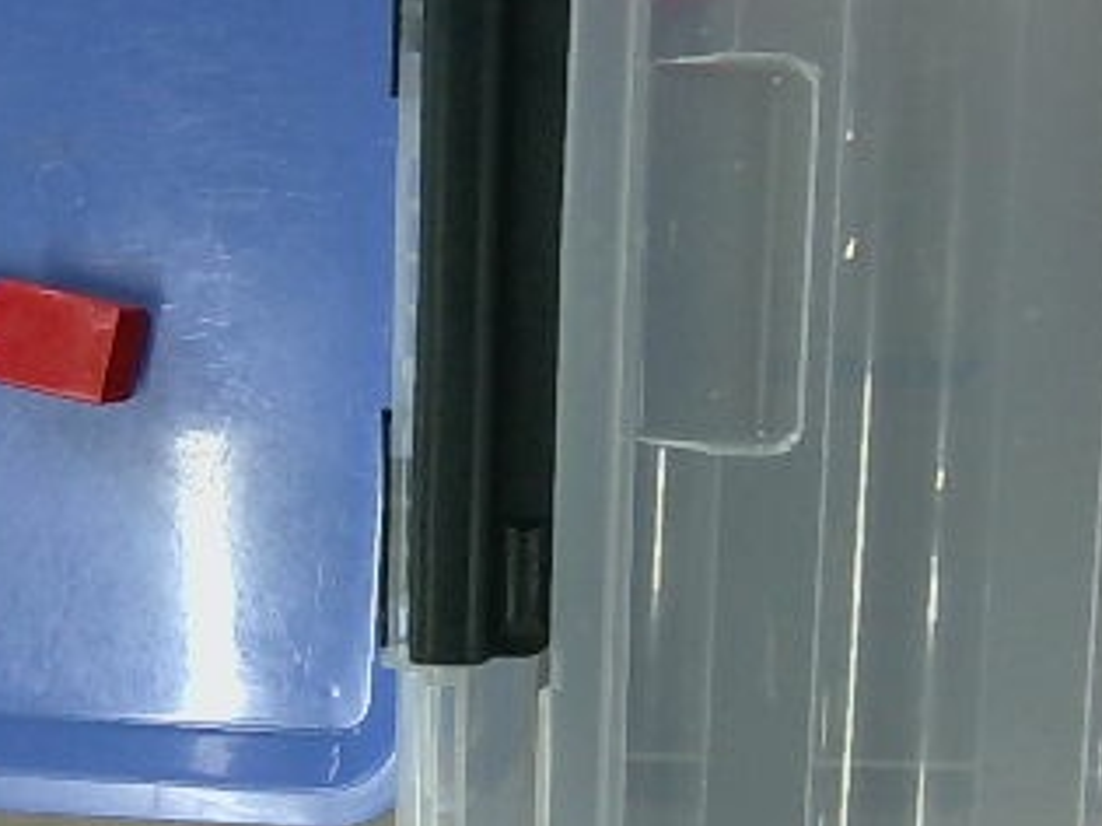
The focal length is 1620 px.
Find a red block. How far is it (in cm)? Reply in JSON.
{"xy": [50, 341], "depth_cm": 49.1}
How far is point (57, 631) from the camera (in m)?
0.528
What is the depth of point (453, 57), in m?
0.339
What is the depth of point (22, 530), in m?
0.524
